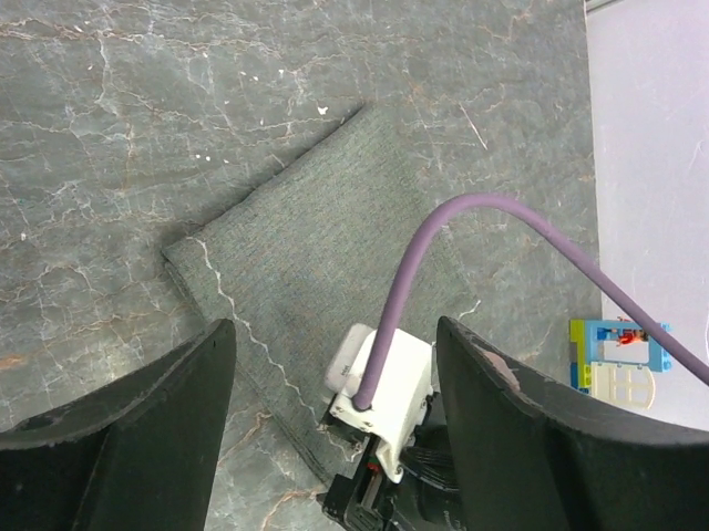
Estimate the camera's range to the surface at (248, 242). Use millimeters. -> 328 mm
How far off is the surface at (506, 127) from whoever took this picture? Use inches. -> 24.1 in
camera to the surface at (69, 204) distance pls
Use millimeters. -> 261 mm
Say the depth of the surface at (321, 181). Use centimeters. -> 37.5 cm
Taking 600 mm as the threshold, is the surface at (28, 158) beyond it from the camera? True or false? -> false
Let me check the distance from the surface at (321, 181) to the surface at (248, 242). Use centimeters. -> 8.3 cm
